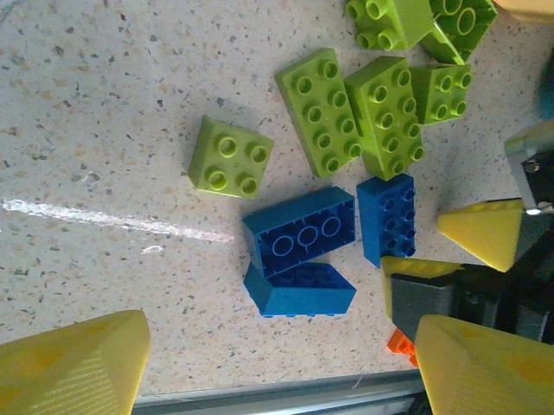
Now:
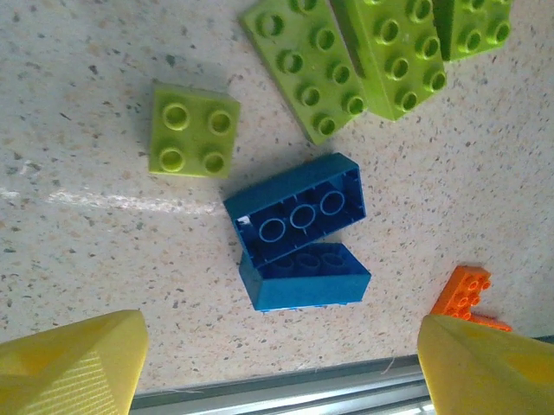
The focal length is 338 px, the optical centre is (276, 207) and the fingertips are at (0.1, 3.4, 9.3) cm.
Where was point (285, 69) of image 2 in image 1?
[308, 118]
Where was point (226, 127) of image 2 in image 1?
[262, 158]
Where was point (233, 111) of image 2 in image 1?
[269, 146]
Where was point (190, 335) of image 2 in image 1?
[192, 341]
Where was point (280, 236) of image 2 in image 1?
[289, 251]
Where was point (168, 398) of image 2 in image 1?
[164, 408]
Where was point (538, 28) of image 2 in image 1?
[483, 105]
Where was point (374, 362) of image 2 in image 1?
[345, 379]
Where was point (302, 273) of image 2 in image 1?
[301, 285]
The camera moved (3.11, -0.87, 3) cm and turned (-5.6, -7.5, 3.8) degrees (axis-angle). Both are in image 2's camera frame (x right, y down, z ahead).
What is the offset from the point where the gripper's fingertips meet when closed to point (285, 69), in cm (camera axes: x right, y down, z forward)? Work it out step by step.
In image 1: (308, 118)
Lens distortion: small
With the camera's turn undone = (308, 118) rotated by (5.6, 7.5, -3.8) degrees = (348, 76)
Shift in x = 348 - 285 = 63 px
Pixels from centre = 348 - 276 = 72 px
Depth = (focal length * move right - pixels from centre * move ahead) / shift = (338 * 3.11 - 72 * 3) / 63 = (1051.18 - 216) / 63 = 835.18 / 63 = 13.3 cm
Right of the camera = (x - centre x) * depth / focal length = (285 - 276) * 13.3 / 338 = 0.4 cm
Down from the camera = (y - centre y) * depth / focal length = (69 - 207) * 13.3 / 338 = -5.4 cm
From the fingertips = (right, down, depth) - fingertips = (0.4, -5.4, 13.3) - (0.1, 3.4, 9.3) = (0.3, -8.8, 4.0) cm
Would the fingertips close on that exact spot? no
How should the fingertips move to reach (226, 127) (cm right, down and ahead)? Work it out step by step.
In image 1: (262, 158)
Lens distortion: small
With the camera's turn undone = (262, 158) rotated by (5.6, 7.5, -3.8) degrees = (302, 123)
Shift in x = 302 - 226 = 76 px
Pixels from centre = 302 - 276 = 26 px
Depth = (focal length * move right - pixels from centre * move ahead) / shift = (338 * 3.11 - 26 * 3) / 76 = (1051.18 - 78) / 76 = 973.18 / 76 = 12.8 cm
Right of the camera = (x - centre x) * depth / focal length = (226 - 276) * 12.8 / 338 = -1.9 cm
Down from the camera = (y - centre y) * depth / focal length = (127 - 207) * 12.8 / 338 = -3.0 cm
From the fingertips = (right, down, depth) - fingertips = (-1.9, -3.0, 12.8) - (0.1, 3.4, 9.3) = (-2.0, -6.4, 3.5) cm
Would the fingertips close on that exact spot? no
